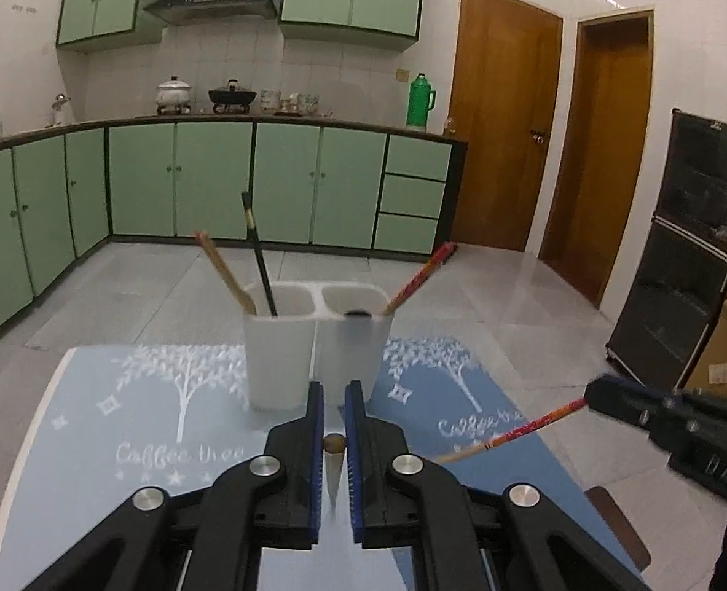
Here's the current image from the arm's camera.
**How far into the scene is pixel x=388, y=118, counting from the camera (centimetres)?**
From the lens, pixel x=388, y=118 is about 240.5cm away.

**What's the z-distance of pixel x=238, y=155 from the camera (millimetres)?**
Pixel x=238, y=155 sits 1903mm from the camera.

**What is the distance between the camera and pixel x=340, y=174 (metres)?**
In this image, the depth of pixel x=340, y=174 is roughly 2.025m.

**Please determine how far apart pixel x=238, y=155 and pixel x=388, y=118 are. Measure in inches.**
The distance from pixel x=238, y=155 to pixel x=388, y=118 is 43.4in.

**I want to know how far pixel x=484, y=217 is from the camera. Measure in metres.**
Relative to the camera, pixel x=484, y=217 sits at a depth of 2.824m.

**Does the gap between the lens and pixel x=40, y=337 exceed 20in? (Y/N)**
Y

